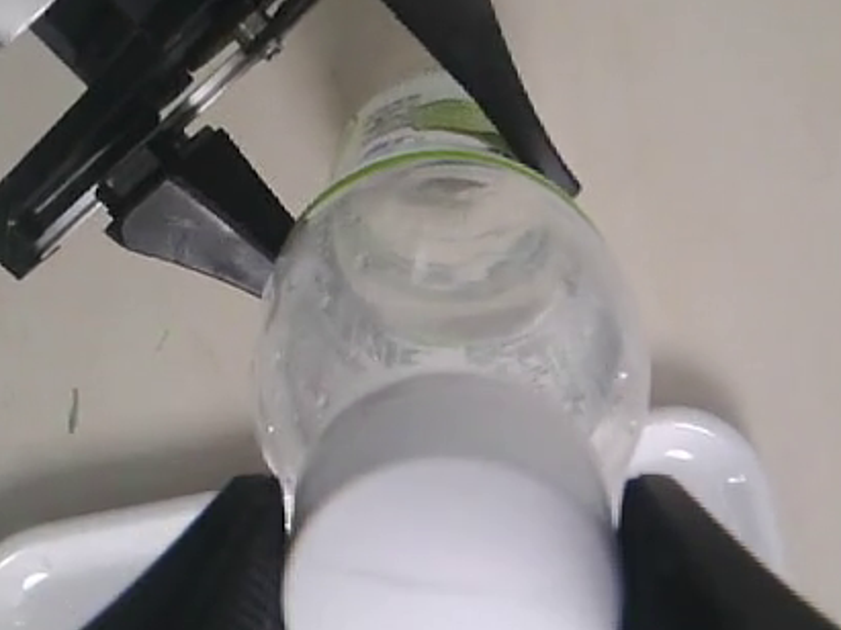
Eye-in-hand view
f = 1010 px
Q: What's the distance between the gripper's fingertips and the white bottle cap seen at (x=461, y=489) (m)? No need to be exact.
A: approx. 0.02 m
